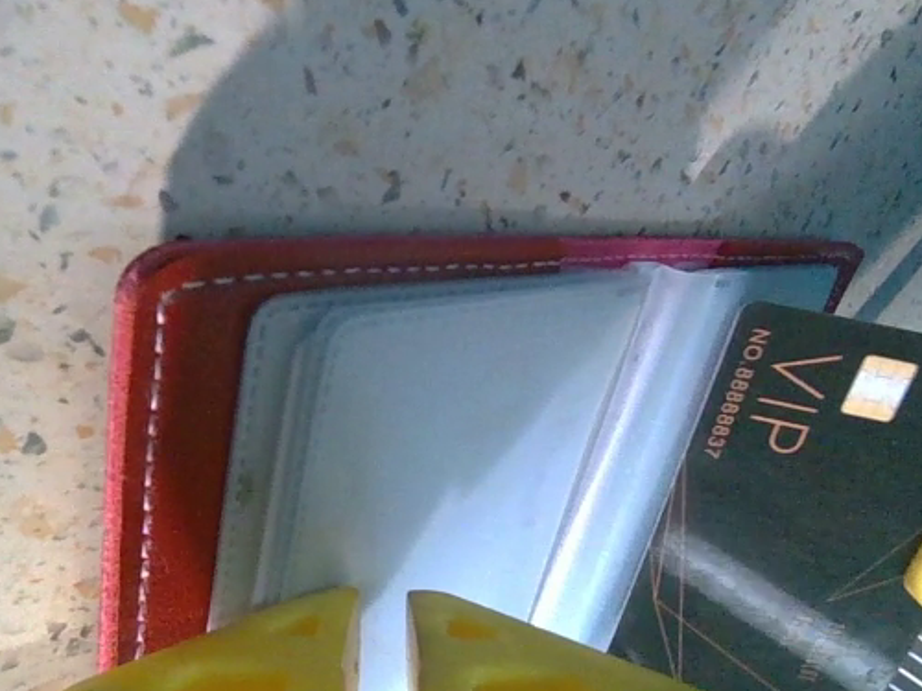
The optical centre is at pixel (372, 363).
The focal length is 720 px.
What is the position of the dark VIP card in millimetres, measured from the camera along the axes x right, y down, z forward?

(80, 19, 127)

